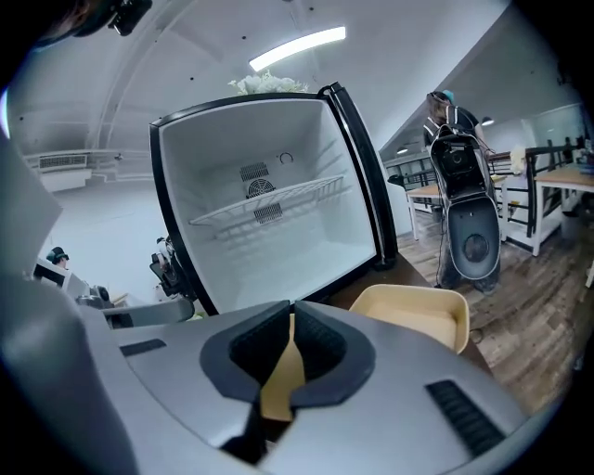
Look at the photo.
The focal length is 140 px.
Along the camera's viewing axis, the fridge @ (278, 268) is 44cm out.
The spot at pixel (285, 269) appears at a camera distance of 42cm.
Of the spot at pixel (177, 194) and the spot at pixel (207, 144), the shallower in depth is the spot at pixel (177, 194).
